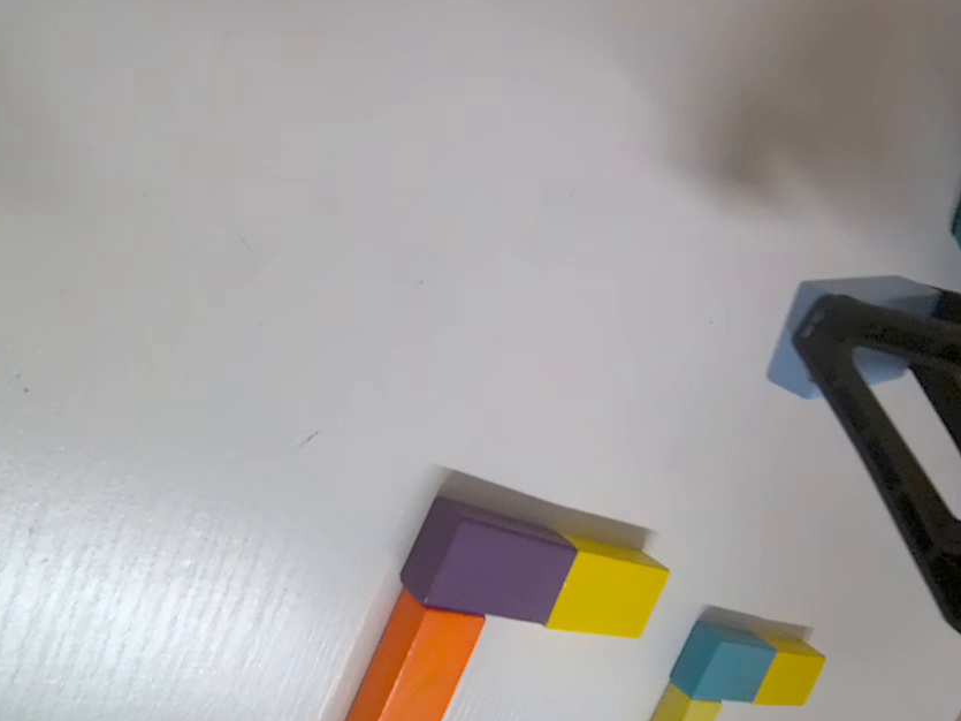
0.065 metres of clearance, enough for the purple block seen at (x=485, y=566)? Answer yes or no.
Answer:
Yes.
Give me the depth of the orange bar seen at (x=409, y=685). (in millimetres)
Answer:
About 248 millimetres.
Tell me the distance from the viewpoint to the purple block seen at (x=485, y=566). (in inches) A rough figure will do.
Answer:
About 10 inches.
